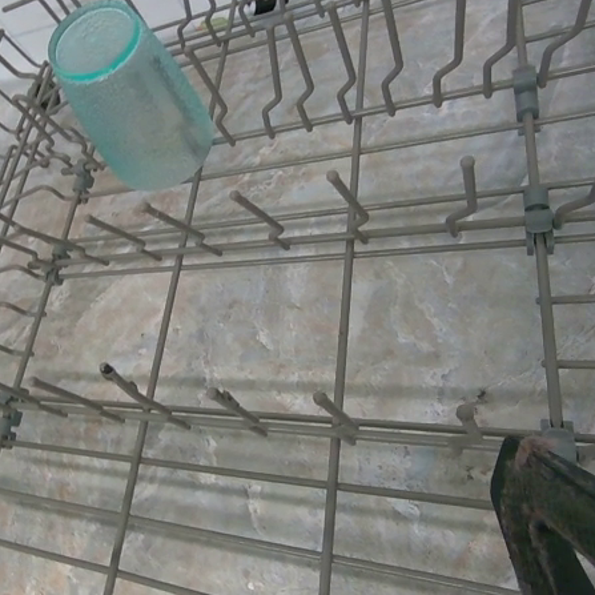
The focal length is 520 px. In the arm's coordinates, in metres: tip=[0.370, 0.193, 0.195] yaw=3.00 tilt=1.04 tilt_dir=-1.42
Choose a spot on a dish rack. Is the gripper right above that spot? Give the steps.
Dish rack: pixel (180, 396)
Where the gripper would land: (413, 532)
Offset right in the image ≈ -0.128 m
Offset up in the image ≈ 0.081 m
Image right, in the arm's axes = (cos(yaw), sin(yaw)) = (cos(3.00), sin(3.00)) = (-0.990, 0.141)
Image up, in the arm's axes = (-sin(yaw), cos(yaw)) = (-0.141, -0.990)
Move = offset right × image right + offset up × image up = -0.128 × (-0.990, 0.141) + 0.081 × (-0.141, -0.990) = (0.115, -0.098) m
Goal = tip + move = (0.370, 0.193) + (0.115, -0.098) = (0.485, 0.095) m
Distance to move = √(0.115² + (-0.098)²) = 0.151 m
Lined up (within 0.02 m)? 0.151 ≥ 0.02, so no
